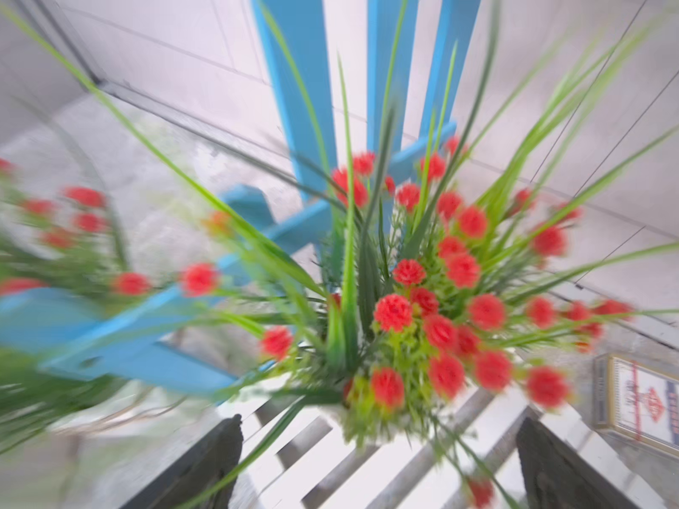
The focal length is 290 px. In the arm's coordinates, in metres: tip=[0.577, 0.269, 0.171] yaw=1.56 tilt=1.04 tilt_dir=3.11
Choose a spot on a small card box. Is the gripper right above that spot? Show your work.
Small card box: at (662, 414)
Going straight down, the gripper lands at: (373, 448)
Offset right in the image ≈ 0.224 m
Offset up in the image ≈ 0.022 m
Image right, in the arm's axes = (cos(yaw), sin(yaw)) = (cos(1.56), sin(1.56)) = (0.011, 1.000)
Image up, in the arm's axes = (-sin(yaw), cos(yaw)) = (-1.000, 0.011)
Move = offset right × image right + offset up × image up = 0.224 × (0.011, 1.000) + 0.022 × (-1.000, 0.011) = (-0.020, 0.224) m
Target = tip + move = (0.577, 0.269) + (-0.020, 0.224) = (0.557, 0.493) m
Distance to move = √((-0.020)² + 0.224²) = 0.225 m
Lined up (within 0.02 m)? 0.225 ≥ 0.02, so no
